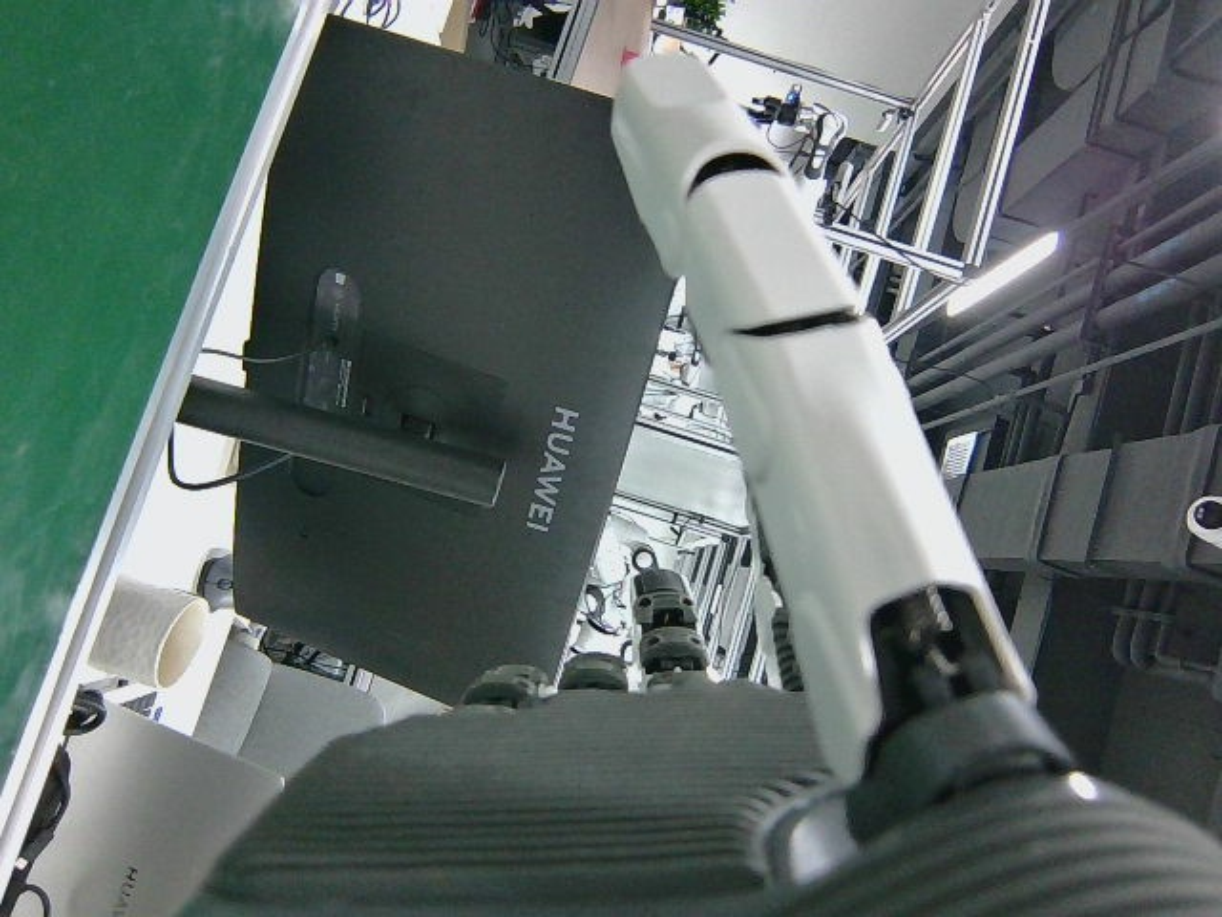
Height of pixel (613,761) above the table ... 5.4 inches
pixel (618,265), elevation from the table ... 3.6 inches
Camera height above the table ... 5.0 inches
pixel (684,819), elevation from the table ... 5.6 inches
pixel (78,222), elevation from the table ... 0.0 inches
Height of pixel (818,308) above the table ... 5.6 inches
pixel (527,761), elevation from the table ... 5.1 inches
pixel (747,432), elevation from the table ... 5.5 inches
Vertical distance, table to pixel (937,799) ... 6.2 inches
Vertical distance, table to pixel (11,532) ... 0.0 inches
